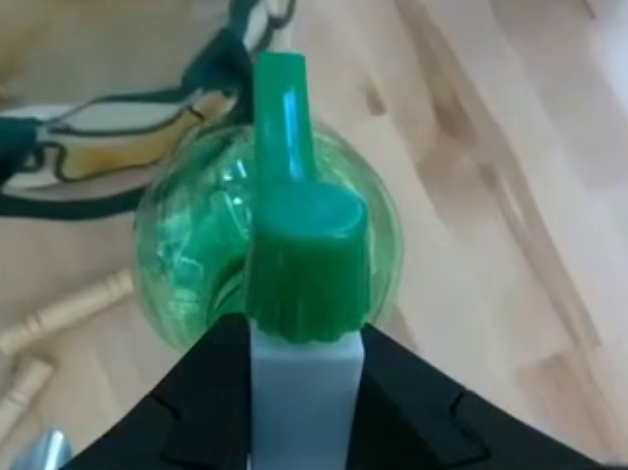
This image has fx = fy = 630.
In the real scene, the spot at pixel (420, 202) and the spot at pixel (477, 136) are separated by 5.4 cm, point to point.
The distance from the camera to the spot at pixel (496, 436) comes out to 6.8 cm.
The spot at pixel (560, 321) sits 38.9 cm from the camera.
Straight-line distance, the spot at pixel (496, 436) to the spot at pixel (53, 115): 22.2 cm.
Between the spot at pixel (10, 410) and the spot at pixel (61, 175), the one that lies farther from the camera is the spot at pixel (10, 410).
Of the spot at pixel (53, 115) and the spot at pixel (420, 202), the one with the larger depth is the spot at pixel (420, 202).
